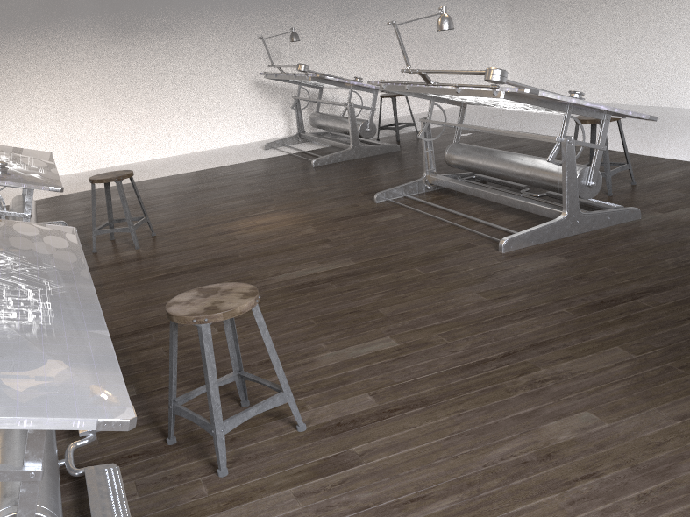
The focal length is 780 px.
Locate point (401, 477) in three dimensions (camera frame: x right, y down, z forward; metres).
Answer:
(0.17, 0.66, 2.39)

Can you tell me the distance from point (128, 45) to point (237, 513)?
8.11 meters

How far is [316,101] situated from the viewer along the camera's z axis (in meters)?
9.41

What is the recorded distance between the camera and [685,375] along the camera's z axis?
2786 millimetres

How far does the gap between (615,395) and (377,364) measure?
0.92 metres

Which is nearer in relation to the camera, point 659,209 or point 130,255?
point 659,209

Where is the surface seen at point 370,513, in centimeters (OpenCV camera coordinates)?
(7, 72, 224)

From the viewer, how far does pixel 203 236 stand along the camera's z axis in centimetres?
559

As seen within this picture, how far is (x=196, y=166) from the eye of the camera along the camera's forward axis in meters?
8.75

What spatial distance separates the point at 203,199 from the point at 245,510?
4830mm

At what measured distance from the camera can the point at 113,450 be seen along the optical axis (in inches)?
108

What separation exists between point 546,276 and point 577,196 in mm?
781

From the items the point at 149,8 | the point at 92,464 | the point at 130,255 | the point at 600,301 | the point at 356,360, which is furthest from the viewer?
the point at 149,8

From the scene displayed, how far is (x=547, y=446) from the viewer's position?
2462mm

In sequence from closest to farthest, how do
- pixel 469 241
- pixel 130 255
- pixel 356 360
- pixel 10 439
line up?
pixel 10 439, pixel 356 360, pixel 469 241, pixel 130 255

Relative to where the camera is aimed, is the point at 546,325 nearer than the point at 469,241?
Yes

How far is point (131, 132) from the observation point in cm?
958

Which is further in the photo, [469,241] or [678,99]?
[678,99]

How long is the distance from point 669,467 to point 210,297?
150cm

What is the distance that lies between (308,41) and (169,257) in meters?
5.81

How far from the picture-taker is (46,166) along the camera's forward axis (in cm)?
539

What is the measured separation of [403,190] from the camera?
6.00 metres

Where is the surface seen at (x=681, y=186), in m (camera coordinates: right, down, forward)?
(2.30, -0.50, 5.32)
